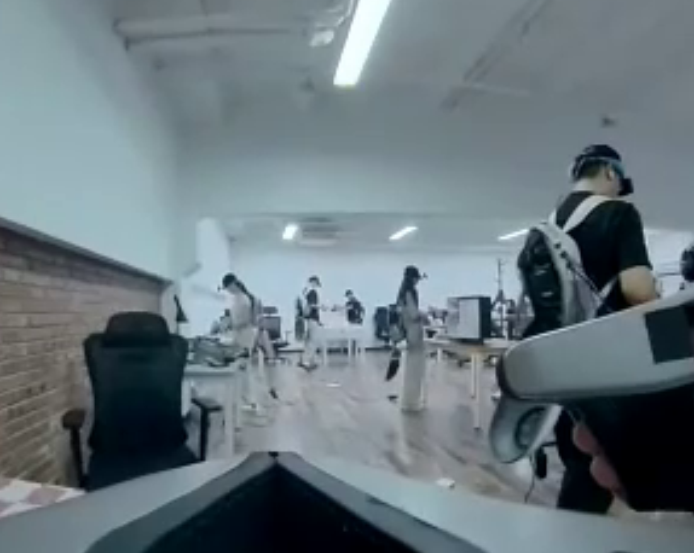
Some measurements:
<question>Can you estimate how far the surface at (51, 6) is from the surface at (429, 290)?</question>
<answer>A straight line from the surface at (429, 290) to the surface at (51, 6) would be 4.69 m long.</answer>
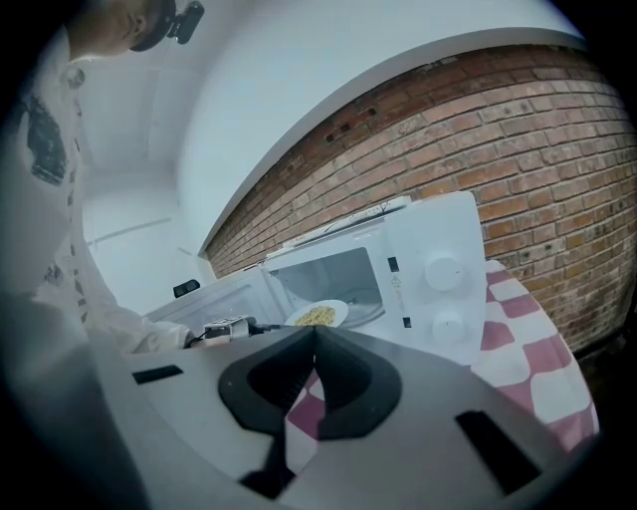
<question>Can you estimate how far the microwave near (427, 269) is from the surface at (306, 284)?</question>
<answer>A straight line from the surface at (306, 284) to the microwave near (427, 269) would be 0.43 m long.</answer>
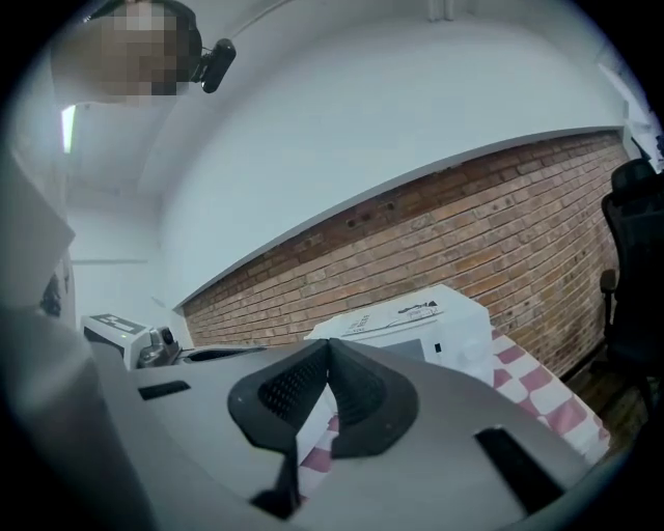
<question>Can you estimate how far the surface at (191, 287) is from the microwave near (425, 322)?</question>
<answer>A straight line from the microwave near (425, 322) to the surface at (191, 287) would be 1.68 m long.</answer>
